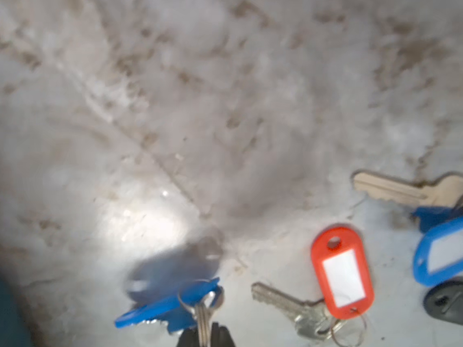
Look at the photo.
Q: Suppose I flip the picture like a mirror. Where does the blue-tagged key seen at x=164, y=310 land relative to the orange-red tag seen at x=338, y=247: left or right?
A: right
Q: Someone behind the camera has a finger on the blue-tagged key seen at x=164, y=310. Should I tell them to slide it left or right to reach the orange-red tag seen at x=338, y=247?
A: right
